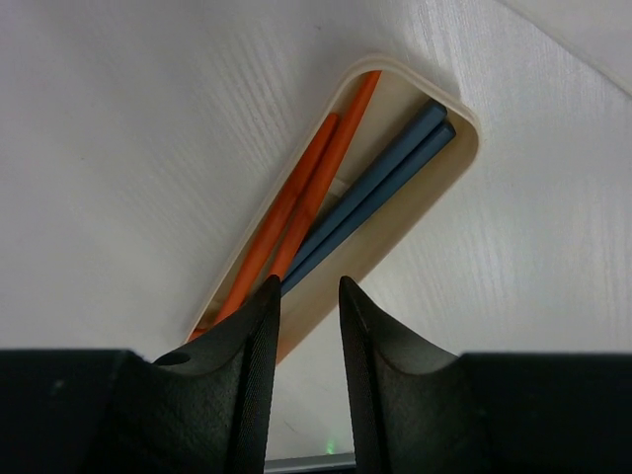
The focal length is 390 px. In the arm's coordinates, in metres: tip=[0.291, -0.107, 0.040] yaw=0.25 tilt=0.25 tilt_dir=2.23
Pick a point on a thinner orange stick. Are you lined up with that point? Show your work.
Thinner orange stick: pixel (321, 180)
Going straight down, the gripper lands at: (314, 243)
Gap right in the picture ~ 0.002 m
Gap up in the picture ~ 0.033 m
Picture right, in the arm's axes = (cos(yaw), sin(yaw)) = (cos(0.25), sin(0.25)) = (0.969, 0.247)
Picture up, in the arm's axes = (-sin(yaw), cos(yaw)) = (-0.247, 0.969)
Move = gap right * picture right + gap up * picture up = 0.002 * (0.969, 0.247) + 0.033 * (-0.247, 0.969) = (-0.006, 0.032) m
Goal = tip + move = (0.291, -0.107) + (-0.006, 0.032) = (0.285, -0.075) m
Distance to move = sqrt((-0.006)**2 + 0.032**2) = 0.033 m
Lined up (within 0.02 m)? 0.033 >= 0.02, so no
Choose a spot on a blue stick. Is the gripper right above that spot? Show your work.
Blue stick: pixel (444, 132)
Going straight down, the gripper lands at: (314, 243)
Gap right in the picture ~ 0.044 m
Gap up in the picture ~ 0.056 m
Picture right, in the arm's axes = (cos(yaw), sin(yaw)) = (cos(0.25), sin(0.25)) = (0.969, 0.247)
Picture up, in the arm's axes = (-sin(yaw), cos(yaw)) = (-0.247, 0.969)
Move = gap right * picture right + gap up * picture up = 0.044 * (0.969, 0.247) + 0.056 * (-0.247, 0.969) = (0.029, 0.065) m
Goal = tip + move = (0.291, -0.107) + (0.029, 0.065) = (0.320, -0.042) m
Distance to move = sqrt(0.029**2 + 0.065**2) = 0.071 m
Lined up (within 0.02 m)? 0.071 >= 0.02, so no
